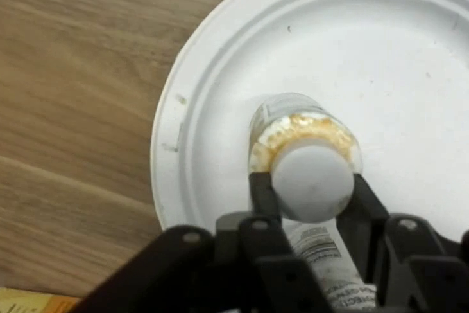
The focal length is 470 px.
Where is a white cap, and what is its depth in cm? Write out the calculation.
Pixel: (312, 173)
Endpoints: (312, 137), (312, 222)
Size in pixels = 222 - 137 = 85 px
Real size ≈ 2.8 cm
Depth = focal length * real size / size in pixels = 470 * 2.8 / 85 = 15.5 cm
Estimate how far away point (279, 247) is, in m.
0.115
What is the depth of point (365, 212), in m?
0.142
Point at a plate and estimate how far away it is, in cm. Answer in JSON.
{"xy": [381, 27], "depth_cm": 23.9}
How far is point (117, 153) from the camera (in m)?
0.266
